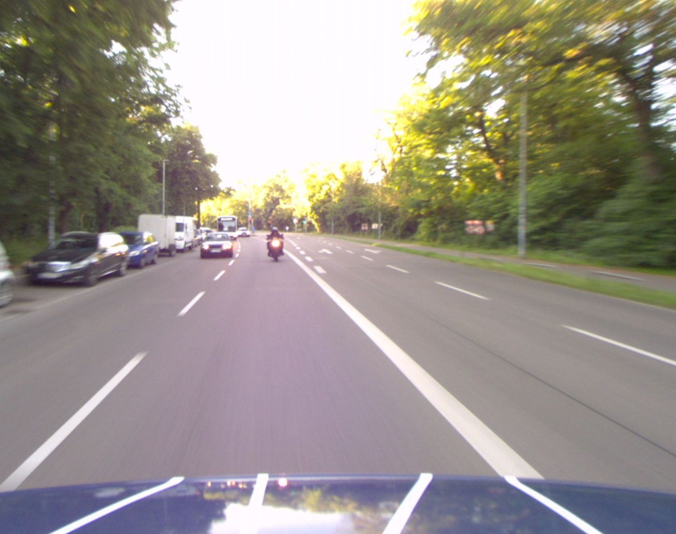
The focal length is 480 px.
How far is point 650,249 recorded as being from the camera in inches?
689

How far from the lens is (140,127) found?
90.2 feet

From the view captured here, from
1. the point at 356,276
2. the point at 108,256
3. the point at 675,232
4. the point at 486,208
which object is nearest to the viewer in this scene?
the point at 108,256

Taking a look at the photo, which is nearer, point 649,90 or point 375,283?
point 375,283

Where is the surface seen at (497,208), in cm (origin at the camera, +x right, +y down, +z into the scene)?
(835, -329, 2780)

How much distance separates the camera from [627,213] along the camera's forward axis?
18016 millimetres

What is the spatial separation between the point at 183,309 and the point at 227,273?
304 inches

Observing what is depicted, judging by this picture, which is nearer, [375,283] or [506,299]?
[506,299]

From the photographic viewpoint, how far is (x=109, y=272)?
551 inches

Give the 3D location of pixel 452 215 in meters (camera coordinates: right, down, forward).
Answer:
(7.47, -3.62, 34.72)

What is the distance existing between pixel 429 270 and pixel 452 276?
2.05 m

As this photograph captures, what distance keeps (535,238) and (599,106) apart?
25.3 feet

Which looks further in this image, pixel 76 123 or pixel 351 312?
pixel 76 123

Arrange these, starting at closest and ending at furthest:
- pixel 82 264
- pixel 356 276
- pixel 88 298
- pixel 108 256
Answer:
pixel 88 298
pixel 82 264
pixel 108 256
pixel 356 276

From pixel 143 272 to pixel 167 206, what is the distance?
3526cm

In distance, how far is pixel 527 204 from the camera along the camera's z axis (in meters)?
24.4

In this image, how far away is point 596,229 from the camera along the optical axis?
69.4 ft

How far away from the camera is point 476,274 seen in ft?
57.9

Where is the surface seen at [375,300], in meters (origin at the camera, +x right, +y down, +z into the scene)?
(0.75, 0.74, 11.33)

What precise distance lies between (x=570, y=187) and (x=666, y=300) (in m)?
12.3

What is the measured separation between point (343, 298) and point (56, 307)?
6528mm

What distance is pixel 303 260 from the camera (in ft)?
78.1

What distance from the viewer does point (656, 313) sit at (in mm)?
10626
